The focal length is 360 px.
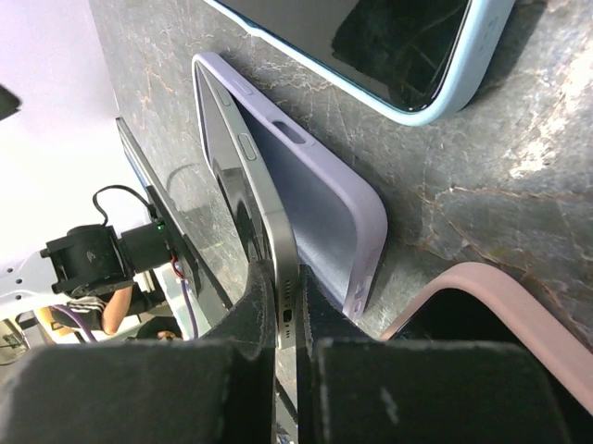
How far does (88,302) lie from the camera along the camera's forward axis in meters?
1.552

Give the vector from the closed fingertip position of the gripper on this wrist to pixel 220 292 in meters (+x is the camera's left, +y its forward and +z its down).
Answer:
(0.082, 0.257, 0.058)

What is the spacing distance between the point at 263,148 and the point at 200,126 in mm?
81

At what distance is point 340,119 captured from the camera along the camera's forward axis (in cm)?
12.7

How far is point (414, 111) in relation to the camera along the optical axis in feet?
0.279

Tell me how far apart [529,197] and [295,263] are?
0.061 meters

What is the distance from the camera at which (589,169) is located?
0.226 ft

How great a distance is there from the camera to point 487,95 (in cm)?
8.0

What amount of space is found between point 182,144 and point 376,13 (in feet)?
0.887

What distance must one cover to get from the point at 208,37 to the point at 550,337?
20.5 centimetres

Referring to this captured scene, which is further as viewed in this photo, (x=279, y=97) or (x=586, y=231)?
(x=279, y=97)

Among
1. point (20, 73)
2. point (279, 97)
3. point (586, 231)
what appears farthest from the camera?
point (20, 73)

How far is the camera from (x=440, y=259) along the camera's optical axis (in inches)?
4.30

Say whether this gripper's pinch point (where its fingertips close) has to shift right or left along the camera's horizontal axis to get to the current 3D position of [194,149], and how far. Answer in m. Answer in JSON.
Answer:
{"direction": "left", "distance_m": 0.081}

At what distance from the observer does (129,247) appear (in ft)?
1.569

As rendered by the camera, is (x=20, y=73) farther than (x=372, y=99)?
Yes

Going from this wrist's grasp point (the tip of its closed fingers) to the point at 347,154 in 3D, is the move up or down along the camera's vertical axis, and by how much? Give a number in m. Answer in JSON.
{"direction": "up", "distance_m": 0.045}

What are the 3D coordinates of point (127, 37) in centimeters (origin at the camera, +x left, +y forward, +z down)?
(17.4, 37.4, -19.3)

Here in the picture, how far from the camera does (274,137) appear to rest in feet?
0.470

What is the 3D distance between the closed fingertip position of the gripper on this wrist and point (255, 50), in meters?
0.099

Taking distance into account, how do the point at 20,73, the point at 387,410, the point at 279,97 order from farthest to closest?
the point at 20,73, the point at 279,97, the point at 387,410

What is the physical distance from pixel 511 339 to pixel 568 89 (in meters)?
0.054

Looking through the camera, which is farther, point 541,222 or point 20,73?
point 20,73

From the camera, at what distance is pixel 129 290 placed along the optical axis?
1.586 metres

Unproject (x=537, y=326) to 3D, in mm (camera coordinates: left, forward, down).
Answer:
(-54, 79, 23)

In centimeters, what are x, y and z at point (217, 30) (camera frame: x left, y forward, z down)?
(4.0, 18.6, -10.0)
